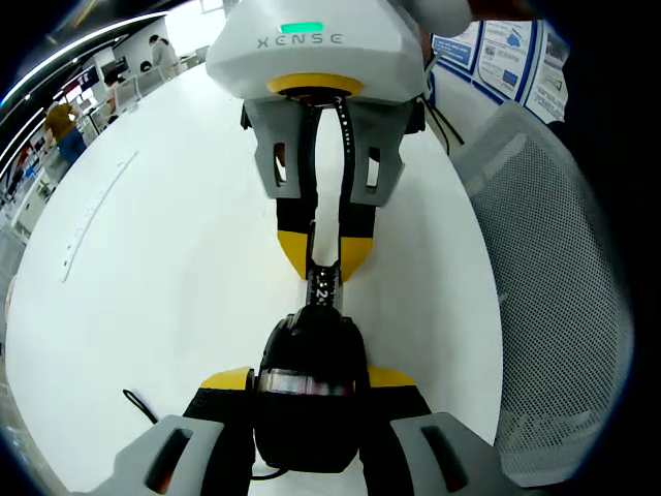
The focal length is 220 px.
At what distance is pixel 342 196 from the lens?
0.416ft

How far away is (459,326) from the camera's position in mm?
157

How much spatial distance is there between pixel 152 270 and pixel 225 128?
26.2 cm

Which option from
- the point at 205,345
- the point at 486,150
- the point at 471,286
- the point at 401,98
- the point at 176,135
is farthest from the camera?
the point at 176,135

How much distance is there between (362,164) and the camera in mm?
109

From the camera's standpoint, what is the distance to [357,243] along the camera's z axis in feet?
0.47

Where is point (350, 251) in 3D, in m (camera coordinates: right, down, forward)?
(0.021, -0.007, 0.146)

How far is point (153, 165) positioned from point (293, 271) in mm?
320

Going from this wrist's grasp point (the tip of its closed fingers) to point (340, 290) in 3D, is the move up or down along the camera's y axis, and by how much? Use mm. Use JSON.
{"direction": "up", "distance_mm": 37}

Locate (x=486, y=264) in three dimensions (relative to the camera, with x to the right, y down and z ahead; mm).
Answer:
(178, 2, 184)

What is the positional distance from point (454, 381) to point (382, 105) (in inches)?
7.81

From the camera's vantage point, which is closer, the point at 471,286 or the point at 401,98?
the point at 401,98

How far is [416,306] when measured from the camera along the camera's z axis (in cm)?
16.6

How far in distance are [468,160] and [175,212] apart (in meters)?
0.40

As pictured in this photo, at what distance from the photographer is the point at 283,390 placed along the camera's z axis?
0.235 ft

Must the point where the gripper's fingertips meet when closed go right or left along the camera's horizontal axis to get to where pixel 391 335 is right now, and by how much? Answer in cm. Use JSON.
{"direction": "right", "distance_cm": 5.2}

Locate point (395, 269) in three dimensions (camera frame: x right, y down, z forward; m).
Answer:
(0.065, 0.006, 0.180)

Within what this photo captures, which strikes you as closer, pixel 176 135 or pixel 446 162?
pixel 446 162

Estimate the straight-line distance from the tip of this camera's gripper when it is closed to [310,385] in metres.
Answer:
0.05

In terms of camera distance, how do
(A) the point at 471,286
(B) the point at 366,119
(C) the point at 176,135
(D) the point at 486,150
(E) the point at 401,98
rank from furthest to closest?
1. (C) the point at 176,135
2. (D) the point at 486,150
3. (A) the point at 471,286
4. (B) the point at 366,119
5. (E) the point at 401,98

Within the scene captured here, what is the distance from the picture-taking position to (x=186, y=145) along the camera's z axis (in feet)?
0.93

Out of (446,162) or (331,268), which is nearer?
(331,268)

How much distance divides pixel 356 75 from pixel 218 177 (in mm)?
237

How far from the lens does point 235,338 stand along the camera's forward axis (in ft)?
0.50

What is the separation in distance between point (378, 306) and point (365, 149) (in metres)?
0.12

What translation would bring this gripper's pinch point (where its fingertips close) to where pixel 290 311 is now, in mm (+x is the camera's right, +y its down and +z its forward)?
(-25, -21, 48)

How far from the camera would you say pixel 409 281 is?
0.17 metres
